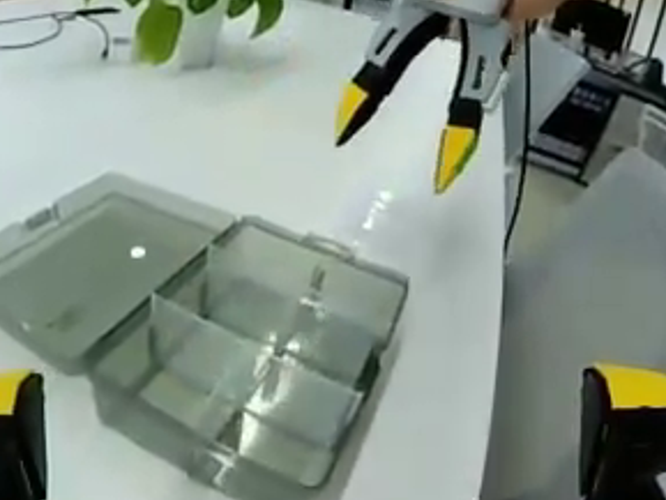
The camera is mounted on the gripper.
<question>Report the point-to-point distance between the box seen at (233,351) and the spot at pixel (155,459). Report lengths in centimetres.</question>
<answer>7.0 cm</answer>
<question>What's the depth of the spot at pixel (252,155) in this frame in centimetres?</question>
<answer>49.0 cm</answer>
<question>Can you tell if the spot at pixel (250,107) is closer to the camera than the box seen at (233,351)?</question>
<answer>No</answer>
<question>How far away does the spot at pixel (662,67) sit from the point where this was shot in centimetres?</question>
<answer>256.2 cm</answer>
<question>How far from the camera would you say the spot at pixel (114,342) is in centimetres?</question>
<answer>21.0 cm</answer>
